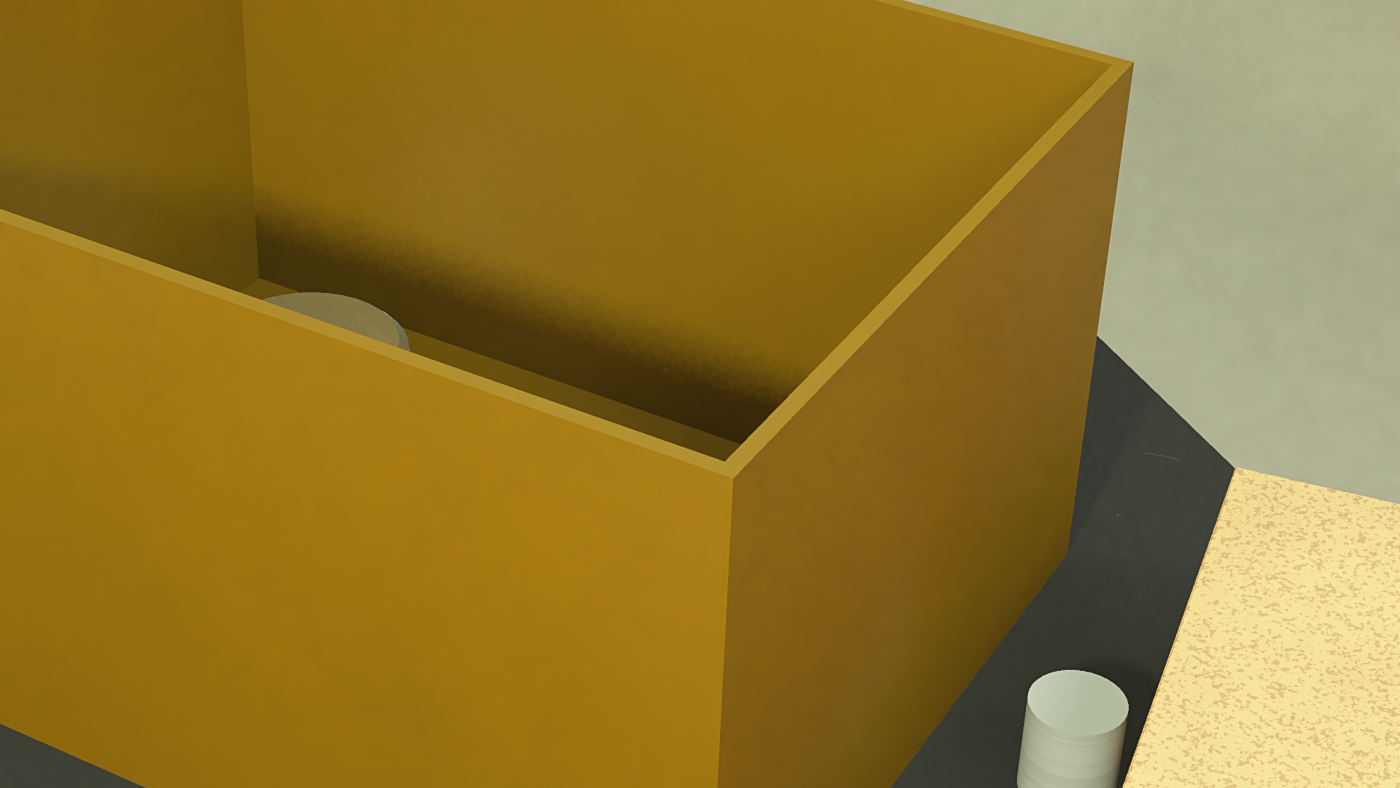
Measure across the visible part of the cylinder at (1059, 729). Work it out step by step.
Real span ≈ 3.4 cm
Edges: (1024, 725), (1123, 738)
Apparent span = √((1123 − 1024)² + (738 − 725)²) = 100 px
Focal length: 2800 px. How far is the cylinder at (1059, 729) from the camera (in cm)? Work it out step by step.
Depth = focal length × real span / apparent span = 2800 × 3.4 / 100 = 95.2 cm
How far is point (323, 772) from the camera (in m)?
0.93
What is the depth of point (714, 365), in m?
1.16
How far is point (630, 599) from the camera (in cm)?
82.1
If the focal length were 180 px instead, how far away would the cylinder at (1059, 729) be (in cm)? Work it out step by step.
Depth = focal length × real span / apparent span = 180 × 3.4 / 100 = 6.1 cm
